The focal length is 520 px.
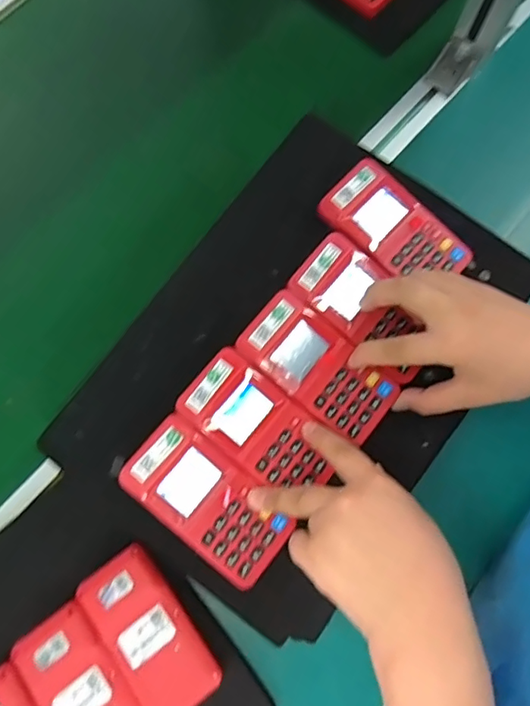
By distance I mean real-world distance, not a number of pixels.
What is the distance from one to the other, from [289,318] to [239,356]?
4.7 centimetres

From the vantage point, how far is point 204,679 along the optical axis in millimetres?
418

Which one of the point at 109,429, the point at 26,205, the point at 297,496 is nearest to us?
the point at 297,496

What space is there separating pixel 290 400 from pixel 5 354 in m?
0.582

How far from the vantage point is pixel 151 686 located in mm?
421

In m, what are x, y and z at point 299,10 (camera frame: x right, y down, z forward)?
(0.040, -0.399, 0.576)

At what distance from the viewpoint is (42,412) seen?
0.792 m

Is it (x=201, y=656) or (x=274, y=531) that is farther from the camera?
(x=201, y=656)

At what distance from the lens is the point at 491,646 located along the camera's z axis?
353 millimetres

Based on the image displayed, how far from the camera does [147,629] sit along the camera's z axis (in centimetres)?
42.6

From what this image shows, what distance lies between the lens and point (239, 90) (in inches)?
26.22

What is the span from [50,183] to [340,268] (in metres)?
0.570

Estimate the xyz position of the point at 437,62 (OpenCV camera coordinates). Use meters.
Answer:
(0.184, -0.311, 0.532)

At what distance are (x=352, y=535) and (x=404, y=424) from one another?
141 millimetres

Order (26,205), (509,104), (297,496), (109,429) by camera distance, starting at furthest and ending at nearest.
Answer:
(26,205)
(509,104)
(109,429)
(297,496)

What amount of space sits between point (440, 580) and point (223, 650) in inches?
9.07

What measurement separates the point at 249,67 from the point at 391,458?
516mm

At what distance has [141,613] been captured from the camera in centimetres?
42.8

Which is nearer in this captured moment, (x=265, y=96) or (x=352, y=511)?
(x=352, y=511)

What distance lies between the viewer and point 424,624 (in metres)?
0.273

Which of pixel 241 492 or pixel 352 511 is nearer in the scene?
pixel 352 511

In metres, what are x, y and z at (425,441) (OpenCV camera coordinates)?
(0.126, 0.069, 0.411)

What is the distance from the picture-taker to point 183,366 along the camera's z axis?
40.9cm
